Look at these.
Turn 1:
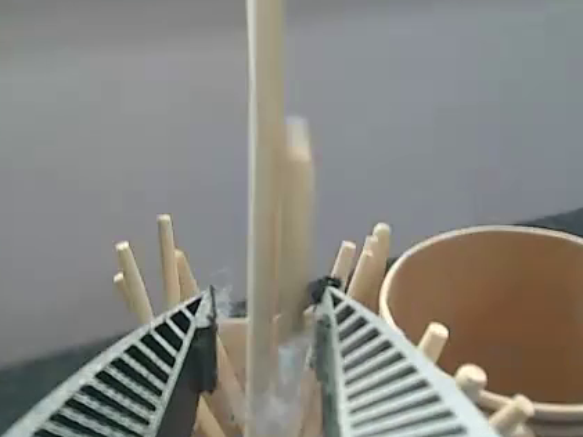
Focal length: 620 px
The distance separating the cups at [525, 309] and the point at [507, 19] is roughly 29.6 cm.
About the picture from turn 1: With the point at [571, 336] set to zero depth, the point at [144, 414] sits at -11.1 cm.
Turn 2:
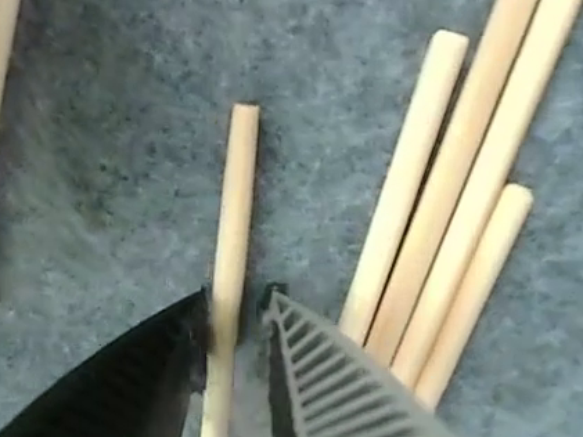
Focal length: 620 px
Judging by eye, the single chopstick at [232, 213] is 11.4 cm from the camera.
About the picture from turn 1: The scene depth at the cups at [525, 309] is 21.3 cm.
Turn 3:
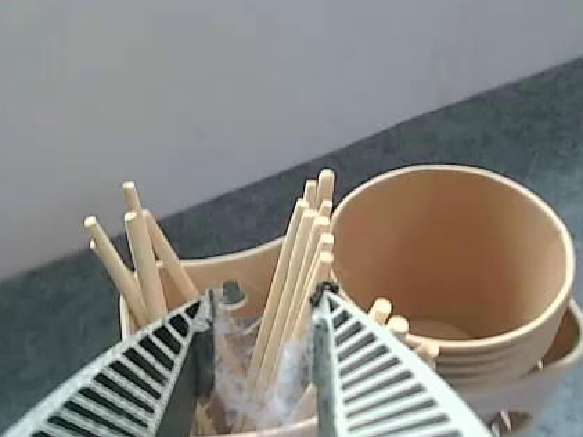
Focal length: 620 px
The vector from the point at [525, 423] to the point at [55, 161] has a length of 31.3 cm.
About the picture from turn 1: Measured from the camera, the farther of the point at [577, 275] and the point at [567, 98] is the point at [567, 98].
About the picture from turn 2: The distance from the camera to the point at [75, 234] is 11.7 cm.
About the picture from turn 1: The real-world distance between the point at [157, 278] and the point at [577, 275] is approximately 29.0 cm.
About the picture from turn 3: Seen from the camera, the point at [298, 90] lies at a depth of 47.0 cm.
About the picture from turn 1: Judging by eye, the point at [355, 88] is 42.2 cm from the camera.
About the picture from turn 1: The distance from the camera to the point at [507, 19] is 44.7 cm.
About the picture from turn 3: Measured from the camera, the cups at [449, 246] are 24.5 cm away.
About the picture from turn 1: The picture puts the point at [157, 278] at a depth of 42.7 cm.
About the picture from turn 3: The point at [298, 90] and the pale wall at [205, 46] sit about 9.1 cm from each other.
